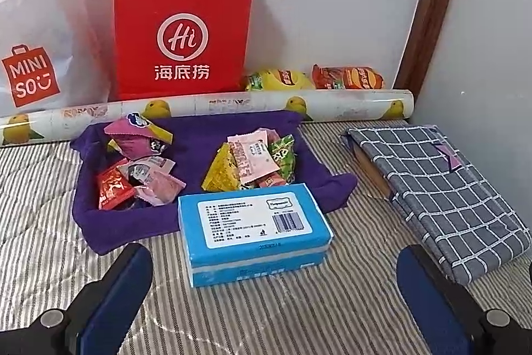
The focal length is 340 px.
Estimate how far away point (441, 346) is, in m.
0.074
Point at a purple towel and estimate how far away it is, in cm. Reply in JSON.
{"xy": [198, 137], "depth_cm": 55.2}
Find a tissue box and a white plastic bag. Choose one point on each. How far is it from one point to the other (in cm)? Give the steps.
Tissue box: at (260, 231), depth ≈ 34.6 cm
White plastic bag: at (21, 17), depth ≈ 36.3 cm
Offset in the image plane ≈ 45.4 cm
Depth offset = 36.3 - 34.6 = 1.7 cm
Distance = sqrt(offset in the image plane^2 + depth offset^2) = sqrt(45.4^2 + 1.7^2) = 45.4 cm
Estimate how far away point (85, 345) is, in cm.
6.3
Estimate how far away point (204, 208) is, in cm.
35.9
